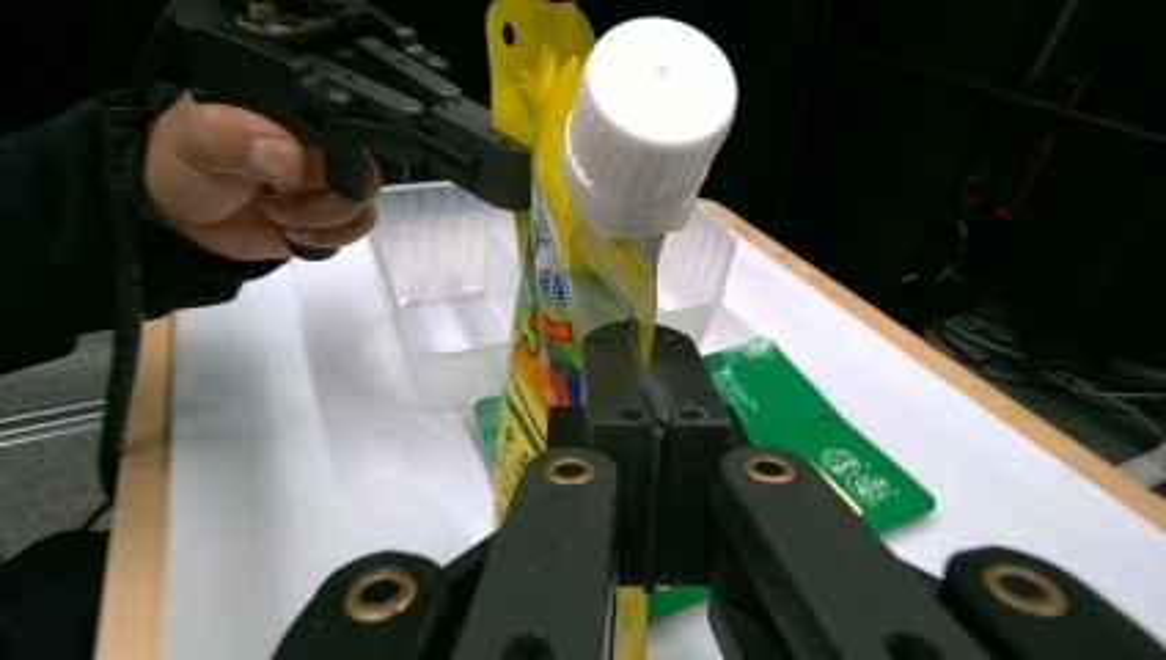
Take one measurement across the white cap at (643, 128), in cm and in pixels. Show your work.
Real span: about 2.1 cm
Edges: (572, 108), (717, 150)
Span in pixels = sqrt((717 - 572)^2 + (150 - 108)^2) = 151 px
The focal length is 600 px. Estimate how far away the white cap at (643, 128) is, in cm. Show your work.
Depth = focal length * real span / span in pixels = 600 * 2.1 / 151 = 8.3 cm
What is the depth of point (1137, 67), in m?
1.511
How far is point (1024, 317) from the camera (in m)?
1.659
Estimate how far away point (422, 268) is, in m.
0.453
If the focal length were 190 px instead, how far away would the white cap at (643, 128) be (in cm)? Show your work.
Depth = focal length * real span / span in pixels = 190 * 2.1 / 151 = 2.6 cm
